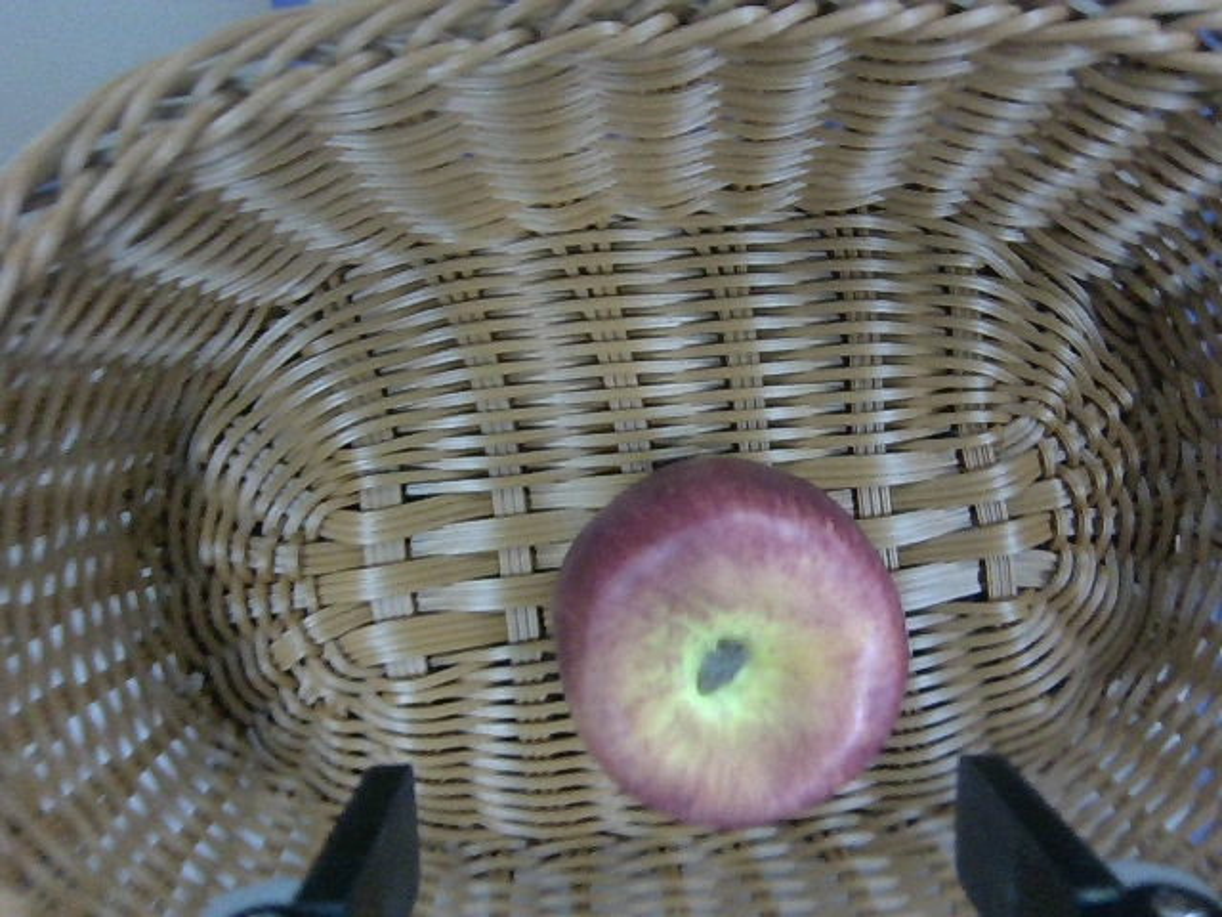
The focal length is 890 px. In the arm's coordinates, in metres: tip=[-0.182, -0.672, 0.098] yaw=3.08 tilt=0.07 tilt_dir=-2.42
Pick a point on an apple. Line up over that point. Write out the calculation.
Apple: at (732, 637)
Where the gripper would land: (673, 755)
Gap right in the image: about 0.012 m
Gap up in the image: about 0.023 m
Image right, in the arm's axes = (cos(yaw), sin(yaw)) = (cos(3.08), sin(3.08)) = (-0.998, 0.062)
Image up, in the arm's axes = (-sin(yaw), cos(yaw)) = (-0.062, -0.998)
Move = gap right * image right + gap up * image up = 0.012 * (-0.998, 0.062) + 0.023 * (-0.062, -0.998) = (-0.013, -0.022) m
Goal = tip + move = (-0.182, -0.672) + (-0.013, -0.022) = (-0.195, -0.694) m
Distance to move = sqrt((-0.013)^2 + (-0.022)^2) = 0.026 m
Lined up before moving (within 0.02 m)? 0.026 >= 0.02, so no
